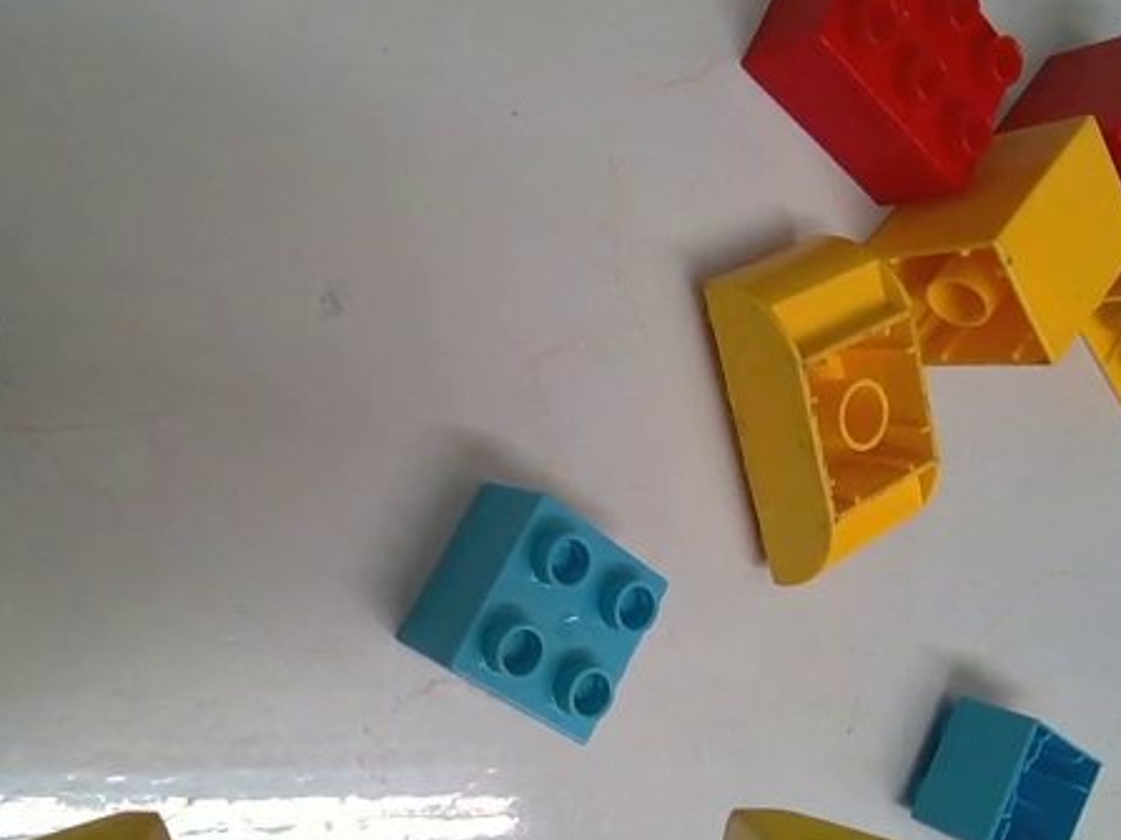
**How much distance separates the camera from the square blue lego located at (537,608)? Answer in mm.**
158

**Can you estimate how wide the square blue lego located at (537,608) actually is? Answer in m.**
0.036

